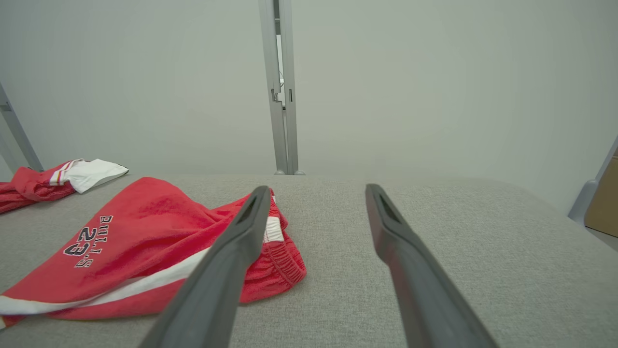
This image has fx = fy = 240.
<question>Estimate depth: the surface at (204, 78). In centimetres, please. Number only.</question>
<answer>70.2</answer>
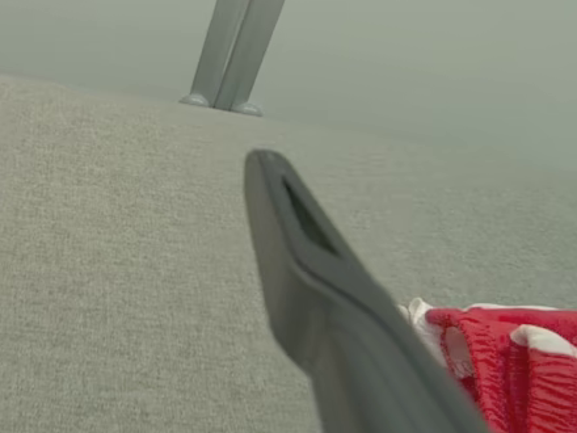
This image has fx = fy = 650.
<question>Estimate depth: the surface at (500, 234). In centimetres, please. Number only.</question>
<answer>43.9</answer>
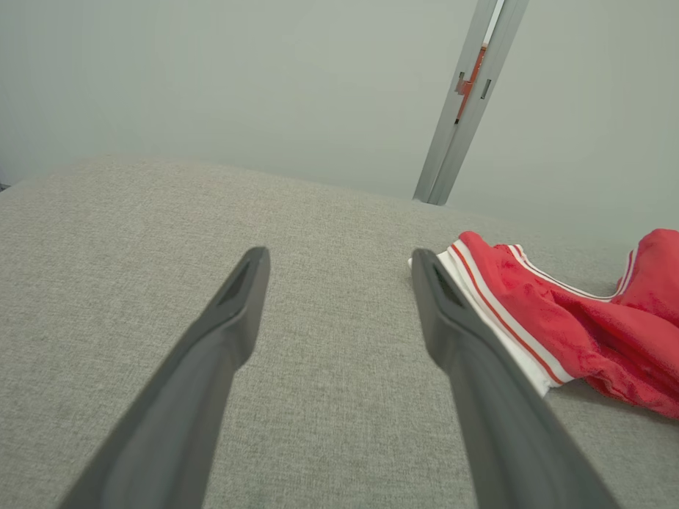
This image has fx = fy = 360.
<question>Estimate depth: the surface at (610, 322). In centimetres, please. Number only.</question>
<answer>23.6</answer>
